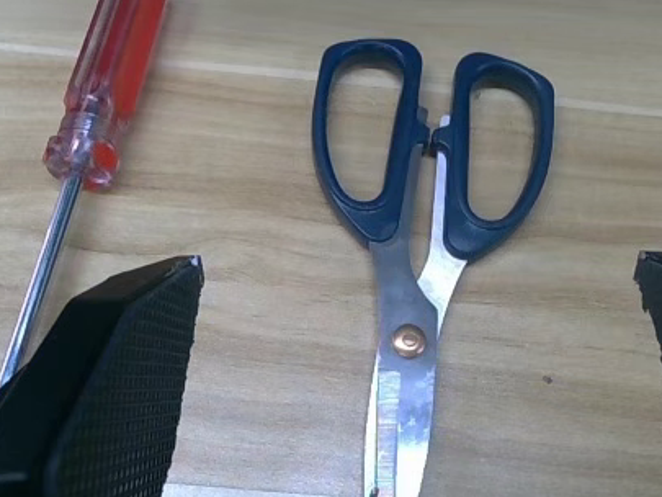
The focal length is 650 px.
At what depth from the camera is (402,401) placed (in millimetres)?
187

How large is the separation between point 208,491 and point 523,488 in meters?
0.088

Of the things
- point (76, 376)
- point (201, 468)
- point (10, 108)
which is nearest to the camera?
point (76, 376)

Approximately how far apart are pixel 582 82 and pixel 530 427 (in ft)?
0.433

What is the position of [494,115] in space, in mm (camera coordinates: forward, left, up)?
(233, -60, 49)

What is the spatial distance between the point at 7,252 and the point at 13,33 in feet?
0.293

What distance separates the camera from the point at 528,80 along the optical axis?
22.9 cm

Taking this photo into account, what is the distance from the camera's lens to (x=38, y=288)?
0.644 ft

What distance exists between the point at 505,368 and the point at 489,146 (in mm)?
81

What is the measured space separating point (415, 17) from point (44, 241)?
0.514 feet

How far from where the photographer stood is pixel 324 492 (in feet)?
0.594

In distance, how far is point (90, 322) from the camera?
0.245ft

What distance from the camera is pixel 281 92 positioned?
232mm

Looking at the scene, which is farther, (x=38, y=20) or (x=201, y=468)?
(x=38, y=20)

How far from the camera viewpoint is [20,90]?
0.230 meters

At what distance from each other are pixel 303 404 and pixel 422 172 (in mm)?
88

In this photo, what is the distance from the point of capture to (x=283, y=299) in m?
0.201

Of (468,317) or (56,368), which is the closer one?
(56,368)

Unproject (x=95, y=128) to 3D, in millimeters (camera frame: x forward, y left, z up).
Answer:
(209, 75, 39)

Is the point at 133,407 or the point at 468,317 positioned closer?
the point at 133,407

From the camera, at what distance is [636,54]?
24.4 centimetres

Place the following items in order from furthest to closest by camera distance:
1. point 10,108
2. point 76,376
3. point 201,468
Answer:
point 10,108, point 201,468, point 76,376

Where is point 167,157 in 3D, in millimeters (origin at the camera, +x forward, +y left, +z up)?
(221, 55, 31)
